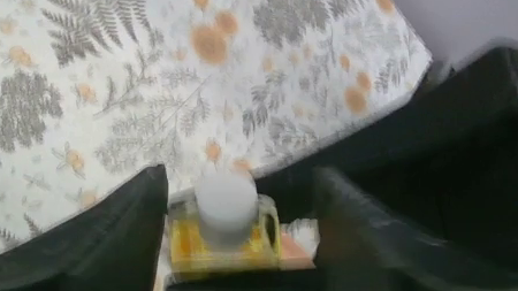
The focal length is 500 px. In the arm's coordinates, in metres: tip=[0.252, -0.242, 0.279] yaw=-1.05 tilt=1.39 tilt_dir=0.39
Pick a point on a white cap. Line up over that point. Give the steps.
White cap: at (225, 190)
Where the gripper would land: (23, 284)
Error right in the image ≈ -0.014 m, ignoring height (the point only appears right of the landing spot because of the viewpoint)
Error up in the image ≈ -0.012 m, ignoring height (the point only appears above the landing spot because of the viewpoint)
Image right, in the arm's axes = (cos(yaw), sin(yaw)) = (cos(-1.05), sin(-1.05)) = (0.498, -0.867)
Image up, in the arm's axes = (-sin(yaw), cos(yaw)) = (0.867, 0.498)
Move = error right × image right + error up × image up = -0.014 × (0.498, -0.867) + (-0.012) × (0.867, 0.498) = (-0.017, 0.006) m
New position = tip + move = (0.252, -0.242) + (-0.017, 0.006) = (0.235, -0.236) m
Length of the move = √((-0.017)² + 0.006²) = 0.018 m
Lined up before moving (within 0.02 m)? 0.018 < 0.02, so yes
